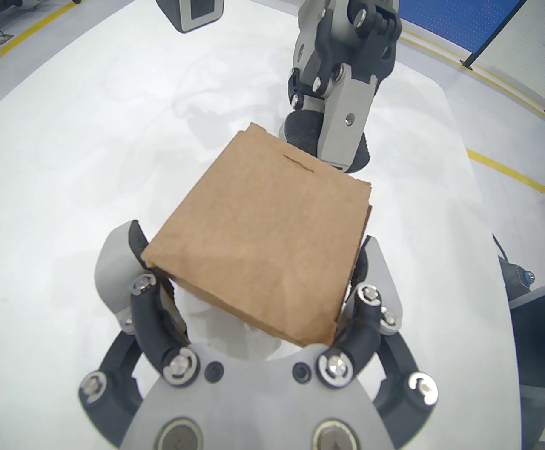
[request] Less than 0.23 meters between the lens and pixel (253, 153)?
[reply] yes
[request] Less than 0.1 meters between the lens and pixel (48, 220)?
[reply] no
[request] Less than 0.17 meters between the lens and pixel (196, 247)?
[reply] yes
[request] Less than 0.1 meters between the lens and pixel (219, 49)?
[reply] no
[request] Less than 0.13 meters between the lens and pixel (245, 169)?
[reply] yes
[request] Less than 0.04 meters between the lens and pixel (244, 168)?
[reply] no
